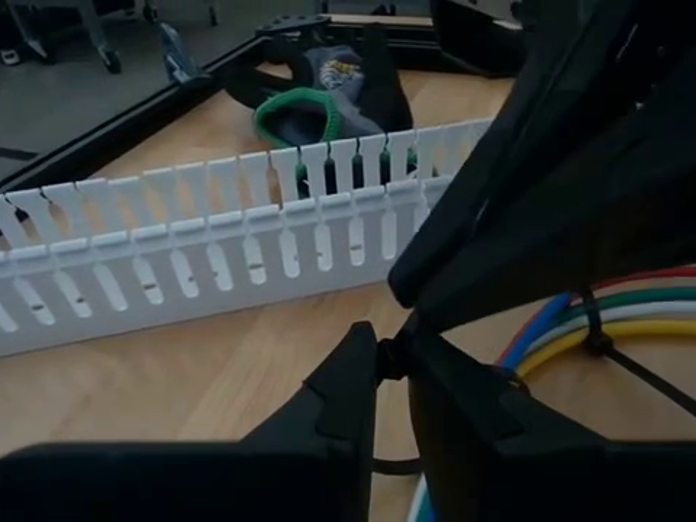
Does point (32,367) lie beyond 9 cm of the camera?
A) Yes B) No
A
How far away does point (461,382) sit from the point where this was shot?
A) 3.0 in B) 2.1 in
A
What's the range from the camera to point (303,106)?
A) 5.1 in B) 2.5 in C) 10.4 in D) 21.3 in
C
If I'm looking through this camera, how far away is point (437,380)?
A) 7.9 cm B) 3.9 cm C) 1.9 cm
A
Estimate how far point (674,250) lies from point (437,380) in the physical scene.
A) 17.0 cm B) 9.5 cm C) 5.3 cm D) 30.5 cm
C
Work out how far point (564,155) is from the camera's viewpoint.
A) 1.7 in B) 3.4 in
B
